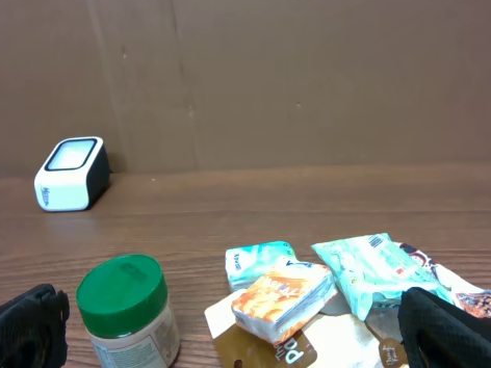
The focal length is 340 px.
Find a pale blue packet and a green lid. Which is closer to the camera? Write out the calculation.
Pale blue packet: at (252, 260), depth ≈ 35.4 cm
Green lid: at (122, 290), depth ≈ 25.0 cm
Comparison: 25.0 < 35.4
Closer: green lid
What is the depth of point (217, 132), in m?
0.62
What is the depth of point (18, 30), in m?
0.59
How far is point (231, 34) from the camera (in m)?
0.55
